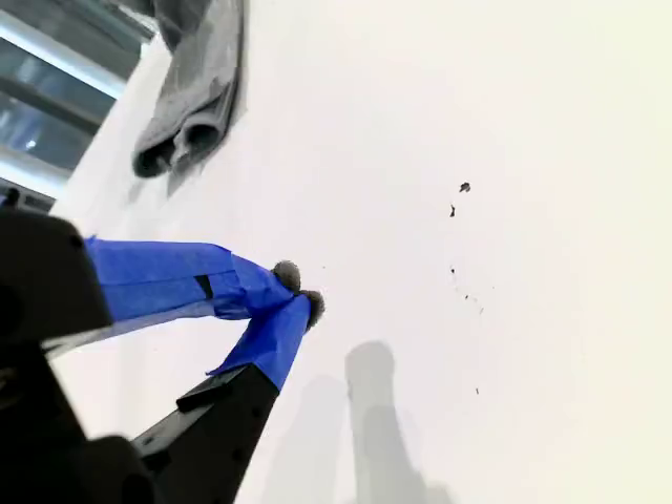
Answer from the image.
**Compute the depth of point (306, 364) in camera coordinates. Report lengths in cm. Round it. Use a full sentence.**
Point (306, 364) sits 18cm from the camera.

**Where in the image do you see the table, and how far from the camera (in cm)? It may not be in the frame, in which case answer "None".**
(471, 315), 13cm

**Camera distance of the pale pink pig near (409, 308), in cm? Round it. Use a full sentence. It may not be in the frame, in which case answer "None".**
None

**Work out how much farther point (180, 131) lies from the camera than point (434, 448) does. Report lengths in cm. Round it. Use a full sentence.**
The front-to-back separation from point (434, 448) back to point (180, 131) is 22cm.

